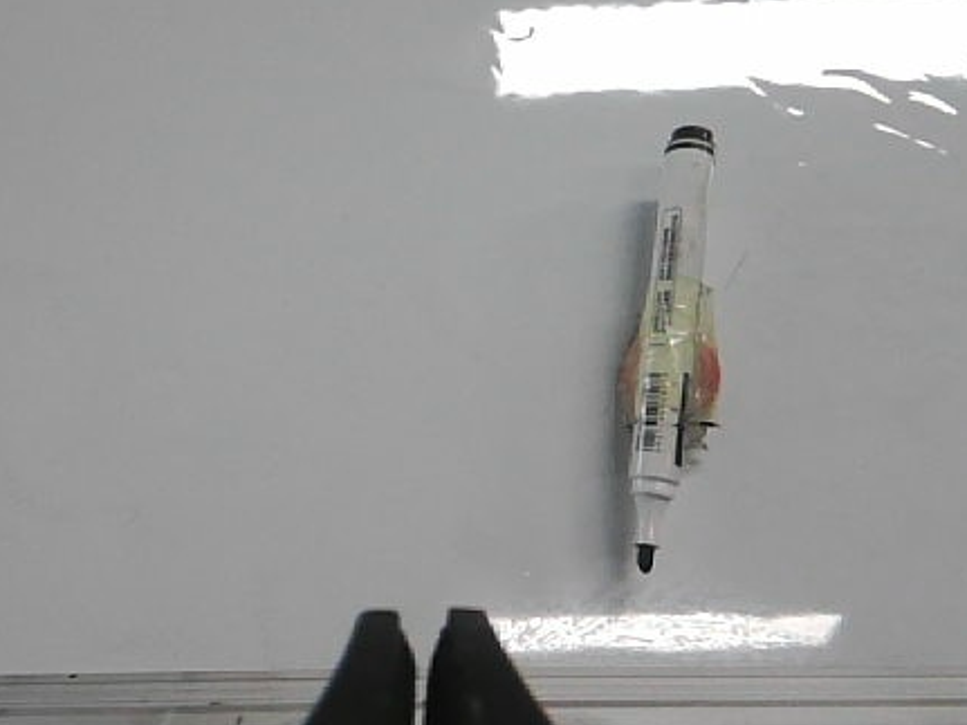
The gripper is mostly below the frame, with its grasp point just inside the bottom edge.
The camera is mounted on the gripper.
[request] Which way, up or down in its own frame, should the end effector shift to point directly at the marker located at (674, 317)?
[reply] Shift down.
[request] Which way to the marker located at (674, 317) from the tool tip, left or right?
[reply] Pretty sure it's right.
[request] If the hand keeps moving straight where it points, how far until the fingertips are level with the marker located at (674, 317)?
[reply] Looks like 214 millimeters.
